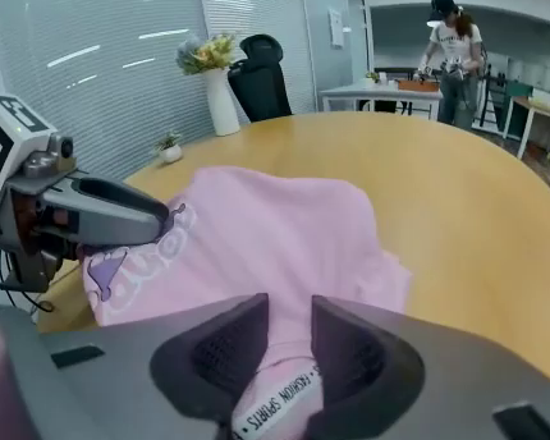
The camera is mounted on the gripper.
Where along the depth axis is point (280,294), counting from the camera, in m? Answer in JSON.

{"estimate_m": 0.124}

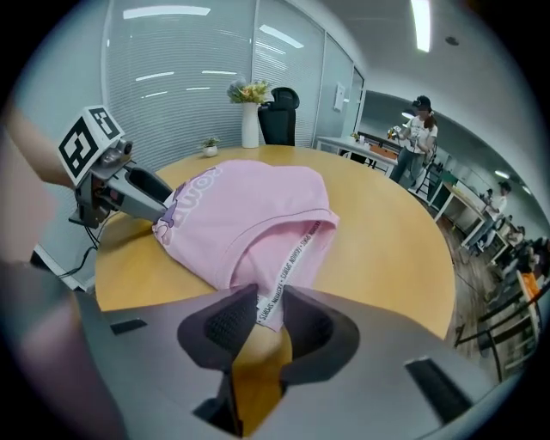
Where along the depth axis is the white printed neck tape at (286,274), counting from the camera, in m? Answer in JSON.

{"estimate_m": 0.112}

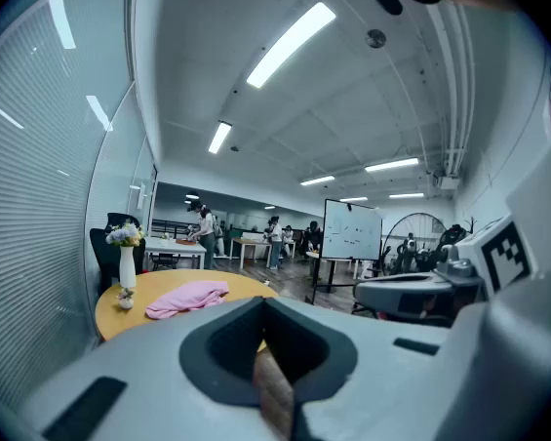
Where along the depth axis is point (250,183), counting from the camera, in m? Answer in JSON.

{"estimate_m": 4.743}

